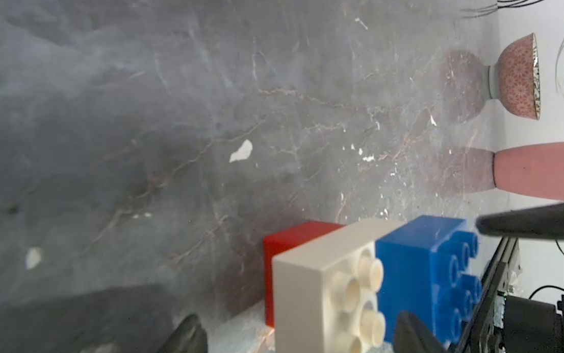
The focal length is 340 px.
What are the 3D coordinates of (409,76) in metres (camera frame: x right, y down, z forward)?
(0.095, -0.070, 0.244)

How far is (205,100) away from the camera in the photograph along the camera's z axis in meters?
0.110

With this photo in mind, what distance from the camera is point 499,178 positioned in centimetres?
49.5

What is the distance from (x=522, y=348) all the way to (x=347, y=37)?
1.336 ft

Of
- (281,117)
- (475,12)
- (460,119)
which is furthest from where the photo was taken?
(475,12)

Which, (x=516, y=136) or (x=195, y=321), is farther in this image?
(x=516, y=136)

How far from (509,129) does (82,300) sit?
73.8 cm

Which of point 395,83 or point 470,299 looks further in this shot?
point 395,83

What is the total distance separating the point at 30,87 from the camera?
0.249 feet

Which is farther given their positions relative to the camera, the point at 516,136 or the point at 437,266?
the point at 516,136

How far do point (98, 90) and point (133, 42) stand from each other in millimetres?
16

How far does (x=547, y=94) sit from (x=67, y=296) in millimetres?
750

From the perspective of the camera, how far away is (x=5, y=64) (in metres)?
0.072

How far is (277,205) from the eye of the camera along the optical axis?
13.9 cm

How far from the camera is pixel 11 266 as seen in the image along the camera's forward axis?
77 millimetres

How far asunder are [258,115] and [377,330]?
78 mm

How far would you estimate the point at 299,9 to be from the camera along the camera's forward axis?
145 mm

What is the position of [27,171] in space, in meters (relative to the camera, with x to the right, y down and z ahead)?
(-0.055, -0.002, 0.077)

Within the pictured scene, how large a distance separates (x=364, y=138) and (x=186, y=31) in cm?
11.9

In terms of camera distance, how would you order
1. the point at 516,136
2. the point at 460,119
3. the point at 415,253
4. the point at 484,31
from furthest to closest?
the point at 516,136
the point at 484,31
the point at 460,119
the point at 415,253

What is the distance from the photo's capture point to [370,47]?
0.198m

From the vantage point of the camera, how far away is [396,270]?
0.382 ft

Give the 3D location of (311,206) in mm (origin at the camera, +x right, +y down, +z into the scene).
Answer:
(14, 12, 156)
